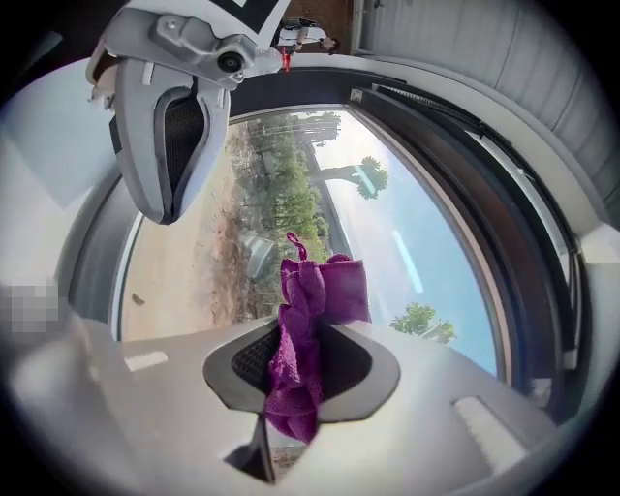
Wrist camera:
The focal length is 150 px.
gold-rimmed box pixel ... Not in the image
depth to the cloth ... 0.09 m
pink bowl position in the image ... Can't see any pink bowl
